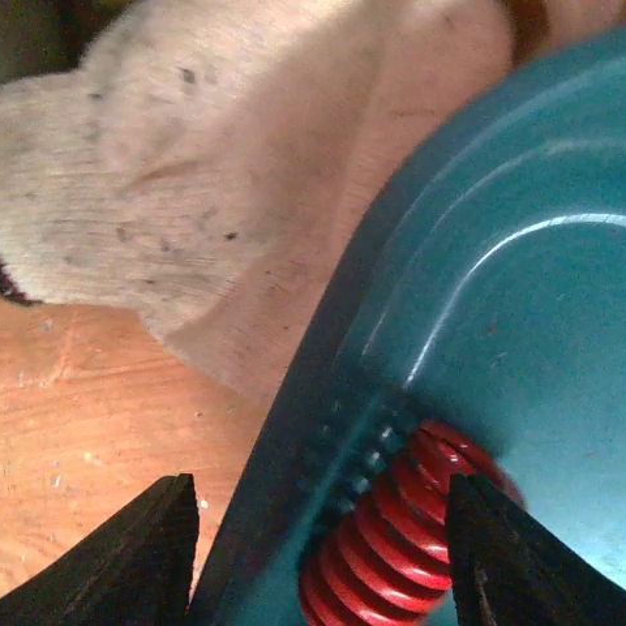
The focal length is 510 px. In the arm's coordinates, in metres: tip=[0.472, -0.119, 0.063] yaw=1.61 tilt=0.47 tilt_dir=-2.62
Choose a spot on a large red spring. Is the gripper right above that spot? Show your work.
Large red spring: pixel (377, 573)
Going straight down, the gripper lands at: (339, 470)
Offset right in the image ≈ 0.009 m
Offset up in the image ≈ -0.018 m
Image right, in the arm's axes = (cos(yaw), sin(yaw)) = (cos(1.61), sin(1.61)) = (-0.039, 0.999)
Image up, in the arm's axes = (-sin(yaw), cos(yaw)) = (-0.999, -0.039)
Move = offset right × image right + offset up × image up = 0.009 × (-0.039, 0.999) + (-0.018) × (-0.999, -0.039) = (0.018, 0.010) m
Target = tip + move = (0.472, -0.119) + (0.018, 0.010) = (0.490, -0.109) m
Length of the move = √(0.018² + 0.010²) = 0.021 m
Lined up (within 0.02 m)? 0.021 ≥ 0.02, so no
